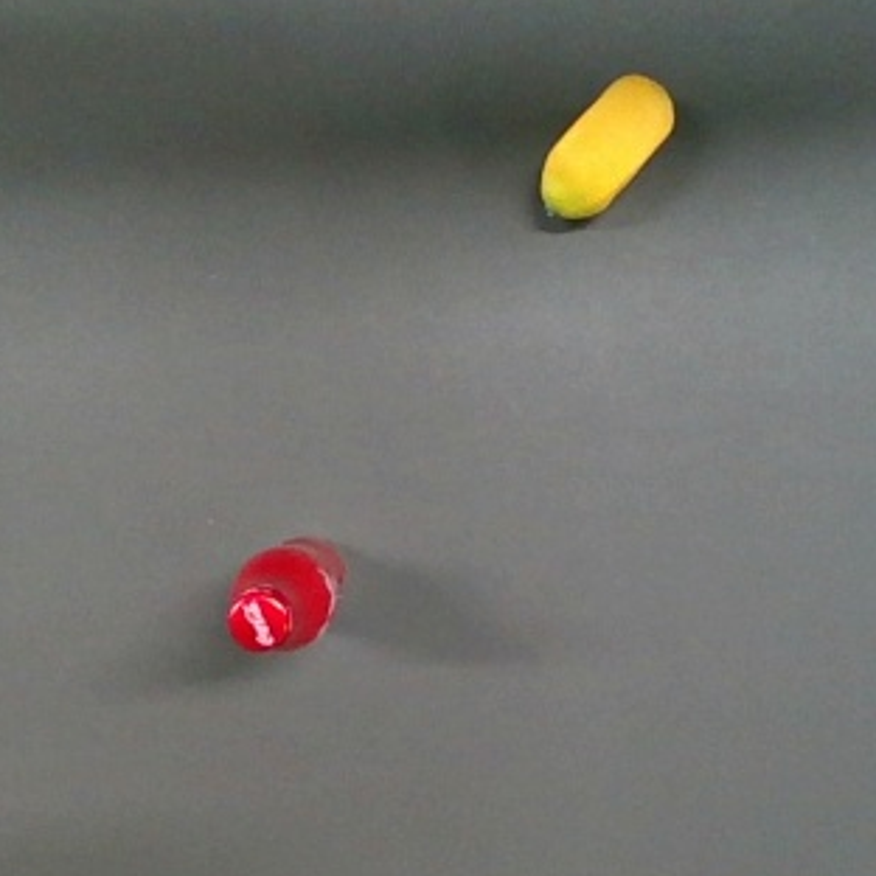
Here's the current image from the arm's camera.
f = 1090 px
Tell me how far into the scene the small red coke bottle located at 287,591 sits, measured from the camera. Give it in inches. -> It's 19.0 inches away.
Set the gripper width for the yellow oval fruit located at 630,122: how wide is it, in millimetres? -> Looks like 40 millimetres.
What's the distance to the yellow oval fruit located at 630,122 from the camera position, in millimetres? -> Approximately 569 millimetres.
